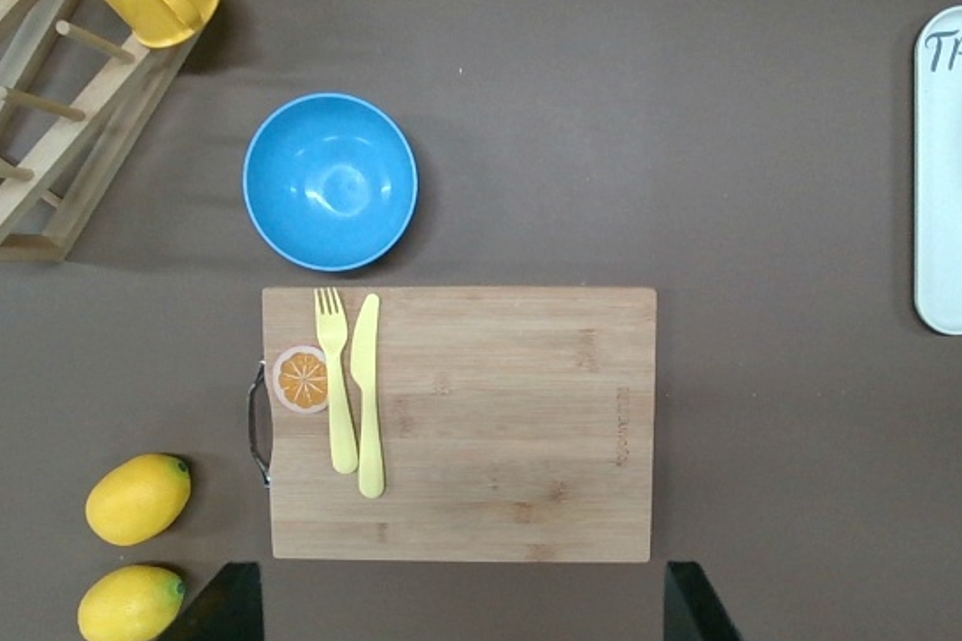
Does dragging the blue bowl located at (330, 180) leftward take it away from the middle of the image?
yes
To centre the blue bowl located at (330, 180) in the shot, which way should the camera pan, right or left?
left
